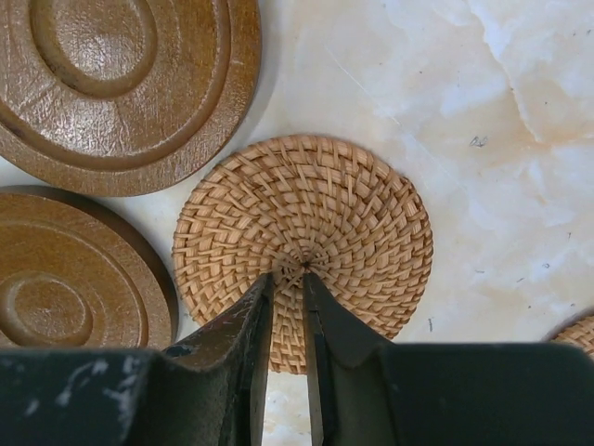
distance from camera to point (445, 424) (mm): 30
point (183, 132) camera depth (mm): 126
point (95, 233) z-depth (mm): 137
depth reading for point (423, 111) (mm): 134
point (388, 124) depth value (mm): 135
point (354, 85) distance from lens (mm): 130
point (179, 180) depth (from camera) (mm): 131
